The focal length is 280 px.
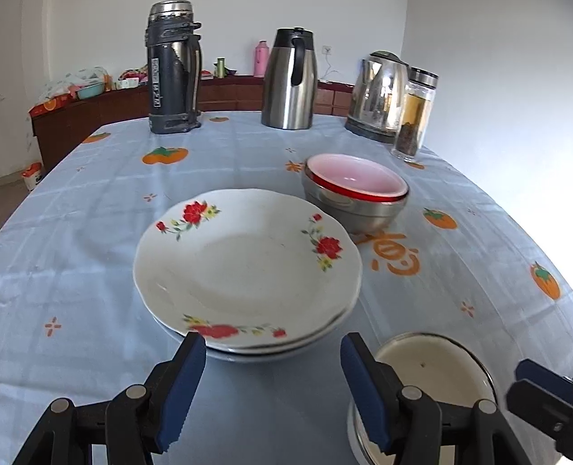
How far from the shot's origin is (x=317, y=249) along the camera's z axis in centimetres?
24.4

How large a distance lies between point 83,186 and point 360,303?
1.473ft

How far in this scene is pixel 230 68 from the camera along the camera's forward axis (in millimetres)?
2192

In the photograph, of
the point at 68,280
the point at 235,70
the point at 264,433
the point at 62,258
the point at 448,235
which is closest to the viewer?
the point at 264,433

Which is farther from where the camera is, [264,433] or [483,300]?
[483,300]

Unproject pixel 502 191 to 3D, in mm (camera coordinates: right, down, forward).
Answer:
(1411, -318, 1396)

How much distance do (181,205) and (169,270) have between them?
7.3cm

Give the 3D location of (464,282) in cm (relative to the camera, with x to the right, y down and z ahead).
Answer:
(21.0, 5.2, 27.2)

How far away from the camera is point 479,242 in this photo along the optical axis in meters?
0.348

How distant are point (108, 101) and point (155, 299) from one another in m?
2.452

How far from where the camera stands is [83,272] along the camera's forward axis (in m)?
0.225

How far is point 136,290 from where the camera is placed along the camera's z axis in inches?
8.56

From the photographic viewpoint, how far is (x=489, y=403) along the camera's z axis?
58 millimetres

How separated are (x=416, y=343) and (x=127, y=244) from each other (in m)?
0.285

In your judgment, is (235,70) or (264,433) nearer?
(264,433)

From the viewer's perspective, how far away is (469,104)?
1.576m

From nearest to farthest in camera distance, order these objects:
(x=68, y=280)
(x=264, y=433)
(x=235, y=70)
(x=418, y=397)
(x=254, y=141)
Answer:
1. (x=418, y=397)
2. (x=264, y=433)
3. (x=68, y=280)
4. (x=254, y=141)
5. (x=235, y=70)

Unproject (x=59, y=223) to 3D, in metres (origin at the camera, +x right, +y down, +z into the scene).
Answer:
(-0.309, -0.023, 0.285)

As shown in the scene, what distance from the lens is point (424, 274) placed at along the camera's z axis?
0.902 feet

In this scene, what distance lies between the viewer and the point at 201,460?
0.117 metres

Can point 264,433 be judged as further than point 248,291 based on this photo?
No

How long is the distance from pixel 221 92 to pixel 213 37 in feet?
2.149

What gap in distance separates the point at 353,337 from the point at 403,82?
0.726 meters
